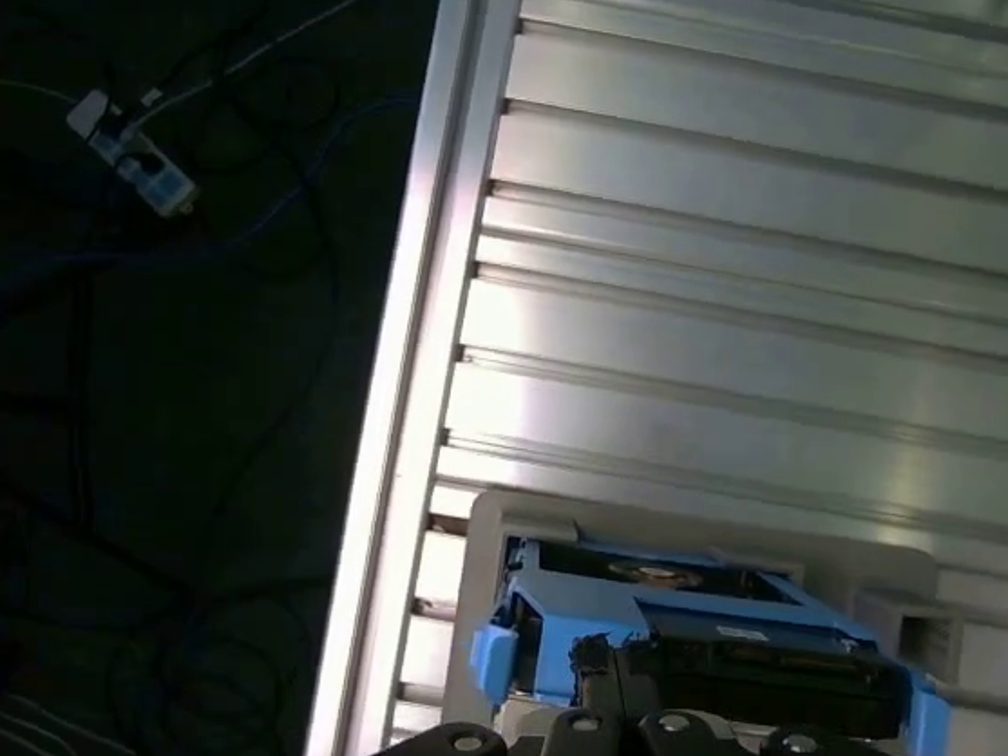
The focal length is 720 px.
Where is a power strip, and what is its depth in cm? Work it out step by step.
Pixel: (127, 151)
Edge pixels: (78, 103), (188, 211)
Size in pixels = √((188 − 78)² + (211 − 103)²) = 154 px
Real size ≈ 24.2 cm
Distance from the camera = focal length × real size / size in pixels = 720 × 24.2 / 154 = 113.1 cm
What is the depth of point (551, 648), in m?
0.17
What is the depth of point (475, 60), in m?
0.34
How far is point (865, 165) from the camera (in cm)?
33.7
